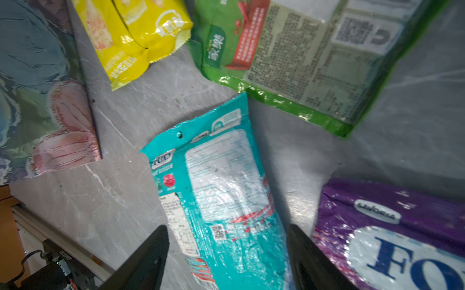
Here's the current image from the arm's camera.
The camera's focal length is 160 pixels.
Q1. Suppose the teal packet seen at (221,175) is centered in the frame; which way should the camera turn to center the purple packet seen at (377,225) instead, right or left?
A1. right

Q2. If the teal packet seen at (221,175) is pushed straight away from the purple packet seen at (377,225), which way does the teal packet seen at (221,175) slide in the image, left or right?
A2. left

